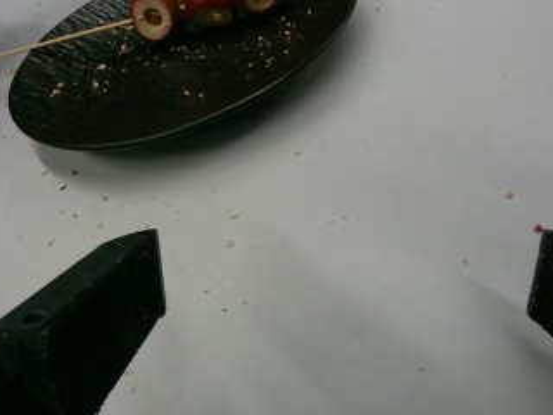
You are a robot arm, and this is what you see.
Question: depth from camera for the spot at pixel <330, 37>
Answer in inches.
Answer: 6.6 in.

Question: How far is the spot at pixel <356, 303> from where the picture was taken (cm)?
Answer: 11.7 cm.

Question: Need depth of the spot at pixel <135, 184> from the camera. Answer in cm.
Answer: 18.3 cm.

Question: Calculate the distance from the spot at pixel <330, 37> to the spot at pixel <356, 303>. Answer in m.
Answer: 0.119 m.

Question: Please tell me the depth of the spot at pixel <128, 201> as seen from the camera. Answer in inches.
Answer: 7.0 in.

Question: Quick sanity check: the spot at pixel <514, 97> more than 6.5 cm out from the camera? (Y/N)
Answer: Y.

